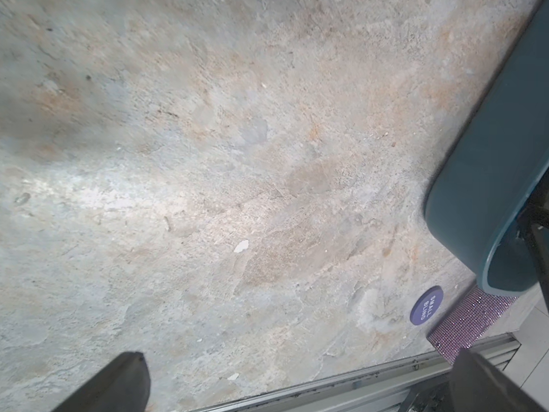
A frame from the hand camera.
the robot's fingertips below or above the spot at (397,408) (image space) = above
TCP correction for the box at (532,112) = right 5.8 in / up 1.0 in
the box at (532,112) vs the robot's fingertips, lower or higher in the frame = higher
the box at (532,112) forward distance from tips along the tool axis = 5.7 in
